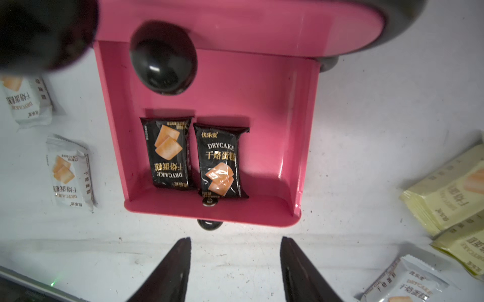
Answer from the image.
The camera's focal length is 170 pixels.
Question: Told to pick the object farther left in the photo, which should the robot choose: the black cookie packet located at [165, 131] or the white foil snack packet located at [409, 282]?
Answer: the black cookie packet

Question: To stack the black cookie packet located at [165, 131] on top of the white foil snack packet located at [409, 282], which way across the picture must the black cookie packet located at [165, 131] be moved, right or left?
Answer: right

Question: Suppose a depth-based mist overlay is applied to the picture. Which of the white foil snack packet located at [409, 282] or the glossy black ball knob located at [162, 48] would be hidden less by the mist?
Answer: the glossy black ball knob

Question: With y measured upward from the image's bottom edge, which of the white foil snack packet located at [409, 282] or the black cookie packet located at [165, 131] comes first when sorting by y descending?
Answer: the black cookie packet

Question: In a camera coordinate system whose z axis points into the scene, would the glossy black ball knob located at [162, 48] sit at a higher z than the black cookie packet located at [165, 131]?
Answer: no

